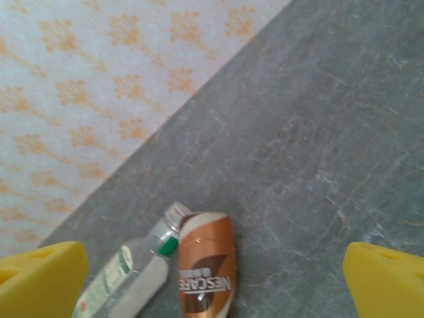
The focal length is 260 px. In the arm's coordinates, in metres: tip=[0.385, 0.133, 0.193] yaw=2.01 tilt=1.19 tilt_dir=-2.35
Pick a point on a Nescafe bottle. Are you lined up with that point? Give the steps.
Nescafe bottle: pixel (206, 272)
Spot straight below the gripper: (359, 296)
Gap right in the picture: about -0.112 m
Gap up in the picture: about 0.024 m
Picture right, in the arm's axes = (cos(yaw), sin(yaw)) = (cos(2.01), sin(2.01)) = (-0.425, 0.905)
Picture up, in the arm's axes = (-sin(yaw), cos(yaw)) = (-0.905, -0.425)
Move = gap right * picture right + gap up * picture up = -0.112 * (-0.425, 0.905) + 0.024 * (-0.905, -0.425) = (0.026, -0.112) m
Target = tip + move = (0.385, 0.133) + (0.026, -0.112) = (0.411, 0.021) m
Length of the move = sqrt(0.026^2 + (-0.112)^2) = 0.115 m
Lined up (within 0.02 m)? 0.115 >= 0.02, so no
